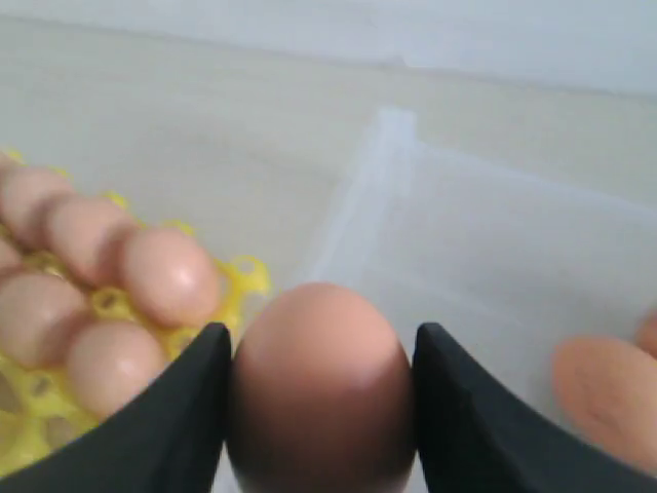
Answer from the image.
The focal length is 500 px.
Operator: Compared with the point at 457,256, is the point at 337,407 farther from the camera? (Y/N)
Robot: N
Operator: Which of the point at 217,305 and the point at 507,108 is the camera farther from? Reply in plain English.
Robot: Of the point at 217,305 and the point at 507,108, the camera is farther from the point at 507,108.
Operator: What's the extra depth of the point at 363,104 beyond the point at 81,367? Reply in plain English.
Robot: Taking the point at 81,367 as the reference, the point at 363,104 is farther away by 17.6 centimetres.
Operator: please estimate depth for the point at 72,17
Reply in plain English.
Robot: The distance from the camera to the point at 72,17 is 46.8 centimetres.
